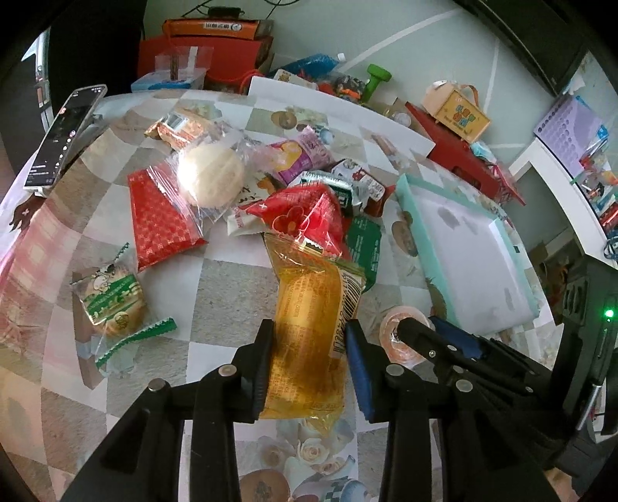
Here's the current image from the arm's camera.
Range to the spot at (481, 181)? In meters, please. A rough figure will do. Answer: 0.54 m
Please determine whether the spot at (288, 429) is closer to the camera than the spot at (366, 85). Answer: yes
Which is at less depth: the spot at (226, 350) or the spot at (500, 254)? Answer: the spot at (226, 350)
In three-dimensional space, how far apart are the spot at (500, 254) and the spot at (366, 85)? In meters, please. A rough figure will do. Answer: 0.56 m
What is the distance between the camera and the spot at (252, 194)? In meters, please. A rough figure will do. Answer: 0.19 m
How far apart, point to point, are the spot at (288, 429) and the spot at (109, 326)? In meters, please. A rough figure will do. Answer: 0.14 m
